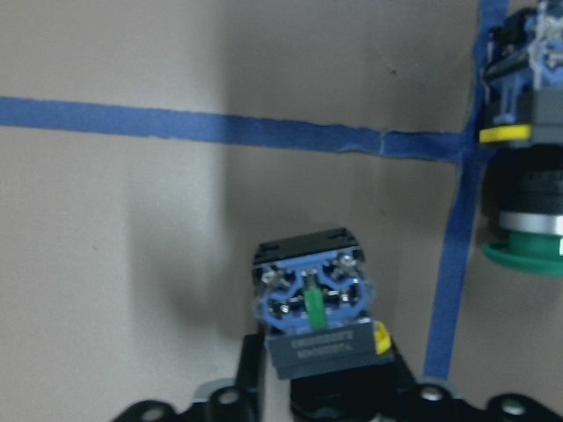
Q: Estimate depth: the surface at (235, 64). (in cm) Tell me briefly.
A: The z-distance from the camera to the surface at (235, 64) is 13.7 centimetres.
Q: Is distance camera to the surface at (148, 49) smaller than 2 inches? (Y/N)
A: N
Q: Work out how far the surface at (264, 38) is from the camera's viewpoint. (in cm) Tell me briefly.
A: Seen from the camera, the surface at (264, 38) lies at a depth of 13.5 centimetres.
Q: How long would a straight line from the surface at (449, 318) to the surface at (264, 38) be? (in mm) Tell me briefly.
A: The Euclidean distance from the surface at (449, 318) to the surface at (264, 38) measures 121 millimetres.
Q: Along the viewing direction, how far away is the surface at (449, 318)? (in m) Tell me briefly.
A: In camera coordinates, the surface at (449, 318) has a depth of 0.153 metres.
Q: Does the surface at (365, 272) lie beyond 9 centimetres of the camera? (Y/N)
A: Y
